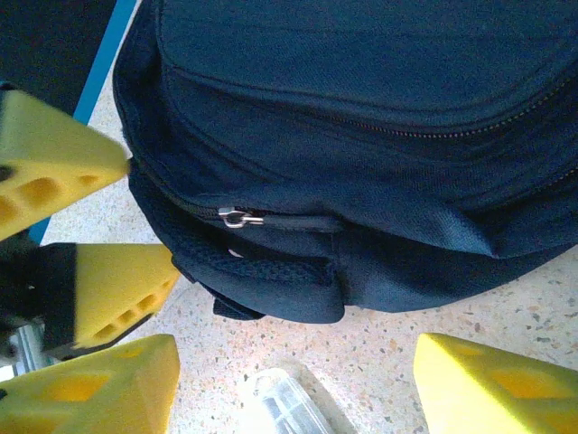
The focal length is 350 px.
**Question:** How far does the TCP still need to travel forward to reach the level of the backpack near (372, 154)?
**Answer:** About 1.9 inches

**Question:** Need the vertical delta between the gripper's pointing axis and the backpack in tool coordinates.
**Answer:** Up: 1.6 inches

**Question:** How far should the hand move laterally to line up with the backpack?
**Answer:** Right: 1.0 inches

